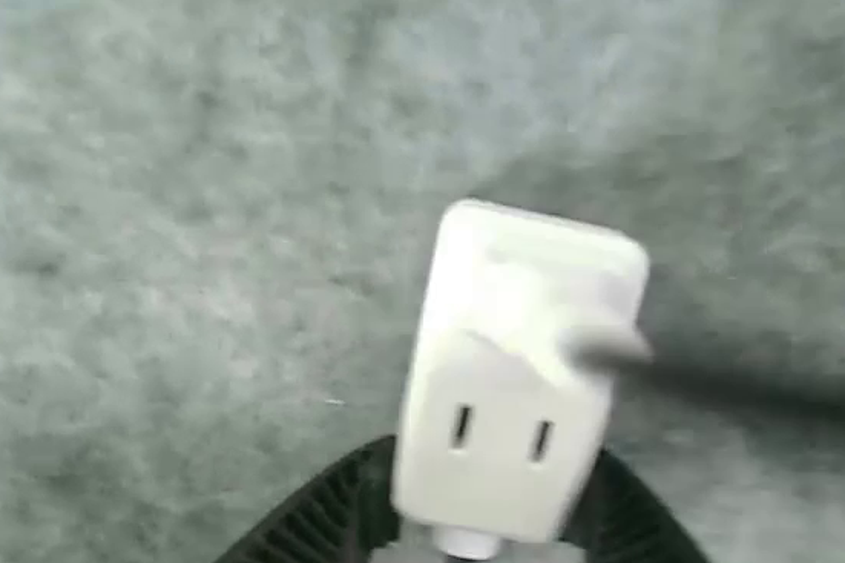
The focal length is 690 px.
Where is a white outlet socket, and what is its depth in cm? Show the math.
Position in the image: (496, 447)
Endpoints: (489, 537), (556, 218)
Span in pixels = √((556 − 489)² + (537 − 218)²) = 326 px
Real span ≈ 5.1 cm
Distance from the camera = focal length × real span ÷ span in pixels = 690 × 5.1 ÷ 326 = 10.8 cm
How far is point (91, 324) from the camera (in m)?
0.125
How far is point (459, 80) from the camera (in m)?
0.108
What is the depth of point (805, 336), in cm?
11.7
